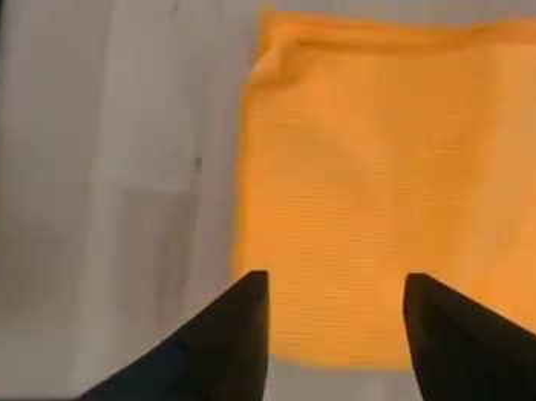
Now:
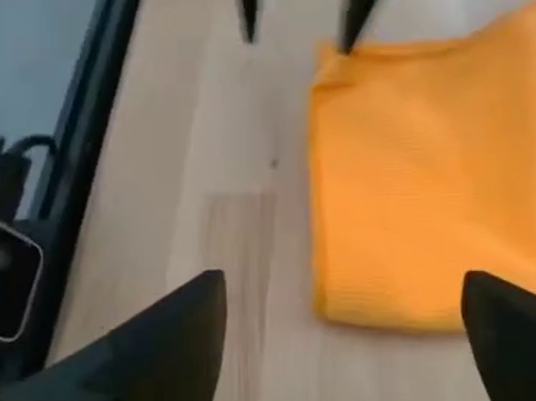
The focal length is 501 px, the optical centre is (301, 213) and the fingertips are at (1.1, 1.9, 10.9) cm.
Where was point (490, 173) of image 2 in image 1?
[424, 208]
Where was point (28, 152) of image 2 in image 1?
out of view
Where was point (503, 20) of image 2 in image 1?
[477, 23]
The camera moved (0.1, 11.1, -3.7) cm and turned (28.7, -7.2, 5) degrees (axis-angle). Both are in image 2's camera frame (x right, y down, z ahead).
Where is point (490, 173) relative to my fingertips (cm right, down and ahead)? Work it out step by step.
Match in image 1: (424, 208)
Lens distortion: small
Corrected for the turn = (424, 208) rotated by (-28.7, 7.2, -5) degrees = (527, 470)
Shift in y = 470 - 173 = 297 px
Pixels from centre = 470 - 213 = 257 px
Depth = (focal length × move down - pixels from centre × move ahead) / shift = (501 × 11.1 - 257 × (-3.7)) / 297 = (5561.1 - (-950.9)) / 297 = 6512 / 297 = 21.9 cm
Right of the camera = (x - centre x) × depth / focal length = (490 - 301) × 21.9 / 501 = 8.3 cm
Down from the camera = (y - centre y) × depth / focal length = (173 - 213) × 21.9 / 501 = -1.7 cm
From the fingertips = (right, down, depth) - fingertips = (8.3, -1.7, 21.9) - (1.1, 1.9, 10.9) = (7.2, -3.6, 11.0) cm
Between the fingers? no
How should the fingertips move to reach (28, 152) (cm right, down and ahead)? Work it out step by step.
Match in image 1: out of view, so can't triangulate
Depth by eye ≈ 25.8 cm
Right of the camera ≈ -14.2 cm
Down from the camera ≈ -3.2 cm
From the fingertips = (right, down, depth) - fingertips = (-14.2, -3.2, 25.8) - (1.1, 1.9, 10.9) = (-15.3, -5.1, 14.9) cm
Between the fingers? no
